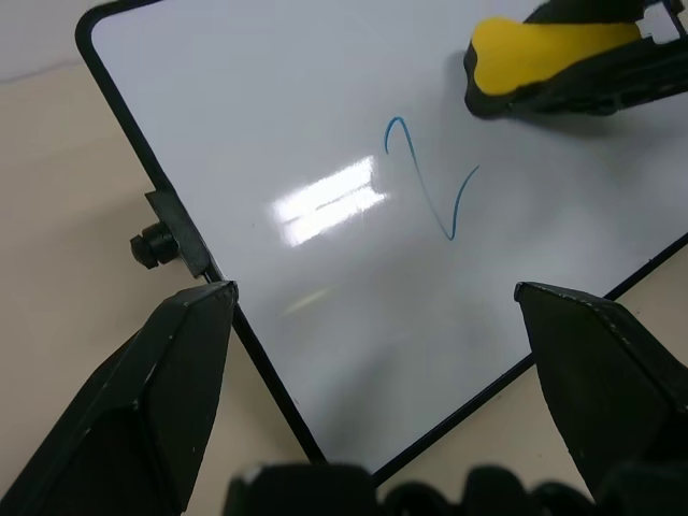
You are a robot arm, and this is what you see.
Measure the thin blue drawing at 409,141 to the little black knob at 154,246, straight line.
4.3 inches
How far off is the thin blue drawing at 409,141 from whoever took this picture?
7.1 inches
Is the little black knob at 154,246 or the spot at 448,120 the nearer one?
The little black knob at 154,246
how far away is the spot at 271,204 from the spot at 382,371
3.0 inches
Is the spot at 271,204 farther from the camera than the spot at 553,249, or is it the other way around?
The spot at 553,249
What depth would a depth sensor at the camera report for the spot at 355,71?
6.9 inches
what depth is the spot at 382,371 at
6.3 inches
